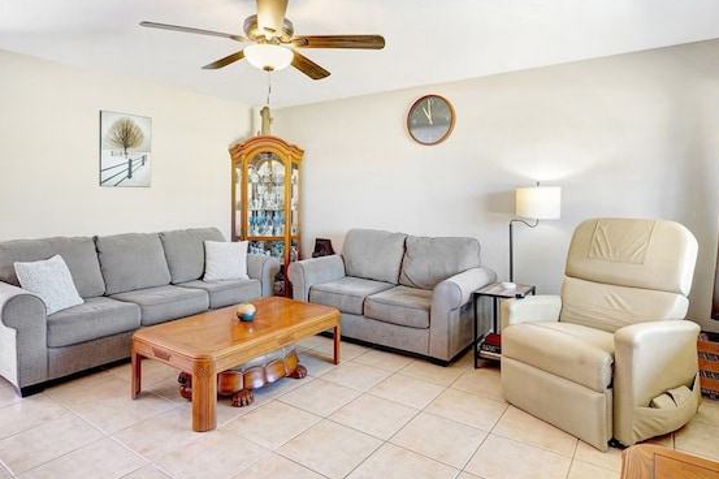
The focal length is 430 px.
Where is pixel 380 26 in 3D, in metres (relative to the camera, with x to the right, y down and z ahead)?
(0.14, -1.41, 2.79)

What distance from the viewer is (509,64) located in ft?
11.7

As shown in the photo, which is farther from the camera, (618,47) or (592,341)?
(618,47)

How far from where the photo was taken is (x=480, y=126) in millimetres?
4018

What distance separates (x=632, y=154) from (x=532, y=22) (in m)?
1.40

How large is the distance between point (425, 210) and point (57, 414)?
3.36 metres

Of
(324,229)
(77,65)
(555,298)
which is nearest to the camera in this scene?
(555,298)

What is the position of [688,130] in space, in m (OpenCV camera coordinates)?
(2.43, -0.80, 3.12)

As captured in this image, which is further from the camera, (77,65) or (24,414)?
(77,65)

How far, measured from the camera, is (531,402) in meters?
2.56

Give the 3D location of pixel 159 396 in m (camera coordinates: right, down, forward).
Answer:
(-1.29, 1.01, 2.81)

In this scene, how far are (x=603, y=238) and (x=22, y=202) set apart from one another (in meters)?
4.49

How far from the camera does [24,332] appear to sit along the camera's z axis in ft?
8.90

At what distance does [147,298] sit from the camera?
348 cm

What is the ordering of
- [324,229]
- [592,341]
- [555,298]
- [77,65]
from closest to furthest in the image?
[592,341], [555,298], [77,65], [324,229]

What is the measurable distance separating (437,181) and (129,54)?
2926 millimetres

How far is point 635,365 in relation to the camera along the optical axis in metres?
2.17

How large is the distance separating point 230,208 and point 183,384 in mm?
2776

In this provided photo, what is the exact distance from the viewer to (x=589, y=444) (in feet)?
7.45

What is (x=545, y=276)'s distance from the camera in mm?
3759

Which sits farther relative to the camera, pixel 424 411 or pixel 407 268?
pixel 407 268

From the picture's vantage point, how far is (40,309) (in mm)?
2782

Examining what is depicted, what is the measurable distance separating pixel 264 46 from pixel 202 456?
2158 millimetres
